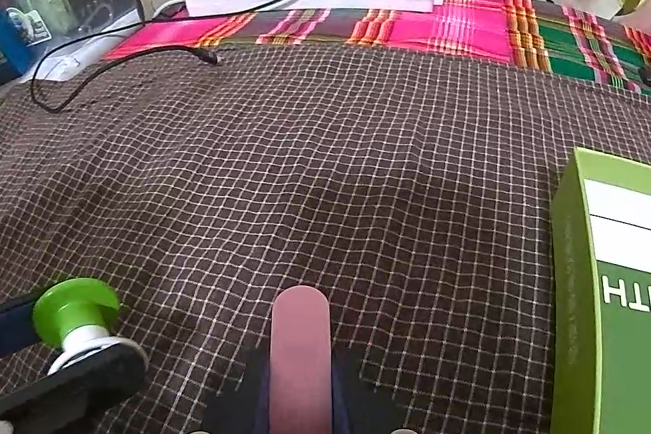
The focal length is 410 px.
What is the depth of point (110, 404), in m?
0.106
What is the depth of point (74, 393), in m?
0.094
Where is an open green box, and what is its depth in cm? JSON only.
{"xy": [572, 278], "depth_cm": 11.5}
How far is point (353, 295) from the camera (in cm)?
15.1
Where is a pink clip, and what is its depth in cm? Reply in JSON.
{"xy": [299, 361], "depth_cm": 11.5}
